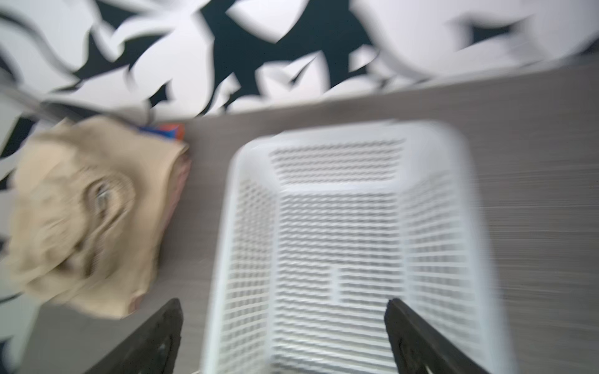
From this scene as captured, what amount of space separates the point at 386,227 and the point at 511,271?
14.6cm

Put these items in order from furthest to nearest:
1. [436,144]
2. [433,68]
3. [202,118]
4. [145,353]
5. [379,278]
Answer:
[202,118]
[433,68]
[379,278]
[436,144]
[145,353]

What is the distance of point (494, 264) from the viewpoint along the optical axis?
0.869ft

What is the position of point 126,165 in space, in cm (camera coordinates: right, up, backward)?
(-27.7, 3.7, -35.8)

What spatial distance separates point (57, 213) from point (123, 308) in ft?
0.543

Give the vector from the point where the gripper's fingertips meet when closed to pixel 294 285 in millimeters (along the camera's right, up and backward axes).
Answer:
(9, -89, -227)

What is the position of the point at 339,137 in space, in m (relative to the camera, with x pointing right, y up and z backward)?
(0.066, 0.061, -0.272)

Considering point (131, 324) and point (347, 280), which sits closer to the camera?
point (347, 280)

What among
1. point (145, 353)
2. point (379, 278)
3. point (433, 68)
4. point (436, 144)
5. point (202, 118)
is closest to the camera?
point (145, 353)

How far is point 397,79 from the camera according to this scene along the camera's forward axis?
0.374 m

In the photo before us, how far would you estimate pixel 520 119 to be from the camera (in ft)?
1.008

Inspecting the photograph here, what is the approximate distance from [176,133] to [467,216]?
0.487 meters

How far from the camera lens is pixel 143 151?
1.218ft

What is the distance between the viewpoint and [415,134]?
254mm

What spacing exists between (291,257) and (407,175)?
8.39 inches

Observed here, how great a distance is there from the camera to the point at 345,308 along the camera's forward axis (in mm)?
293

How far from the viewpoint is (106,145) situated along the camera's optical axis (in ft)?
1.221

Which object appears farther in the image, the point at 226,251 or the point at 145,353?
the point at 226,251

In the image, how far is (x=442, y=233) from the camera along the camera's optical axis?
0.241m

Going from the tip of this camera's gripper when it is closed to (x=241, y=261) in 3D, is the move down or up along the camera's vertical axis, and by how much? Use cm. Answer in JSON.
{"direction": "down", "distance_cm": 3.7}

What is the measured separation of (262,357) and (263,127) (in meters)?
0.366

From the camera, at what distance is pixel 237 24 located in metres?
0.314

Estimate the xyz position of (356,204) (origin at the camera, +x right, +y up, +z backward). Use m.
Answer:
(0.107, -0.025, -0.332)

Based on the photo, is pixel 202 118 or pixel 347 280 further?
pixel 202 118

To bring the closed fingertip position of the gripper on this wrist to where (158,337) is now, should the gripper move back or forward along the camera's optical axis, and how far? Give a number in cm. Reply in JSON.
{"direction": "back", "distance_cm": 2.0}

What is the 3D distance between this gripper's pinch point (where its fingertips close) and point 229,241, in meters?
0.176

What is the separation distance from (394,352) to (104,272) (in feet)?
1.344
